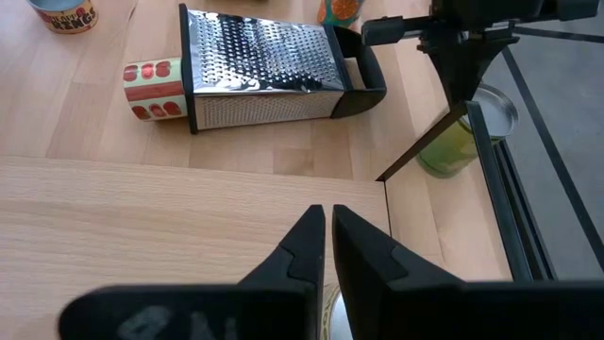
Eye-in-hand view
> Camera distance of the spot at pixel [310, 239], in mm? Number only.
76
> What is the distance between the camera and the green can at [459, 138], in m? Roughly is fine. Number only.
0.30
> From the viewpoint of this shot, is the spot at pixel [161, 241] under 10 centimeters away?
No.
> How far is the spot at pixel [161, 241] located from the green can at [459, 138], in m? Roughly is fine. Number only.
0.29
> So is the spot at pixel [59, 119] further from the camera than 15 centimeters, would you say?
Yes.
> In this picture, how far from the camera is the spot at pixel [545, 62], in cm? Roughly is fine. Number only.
191
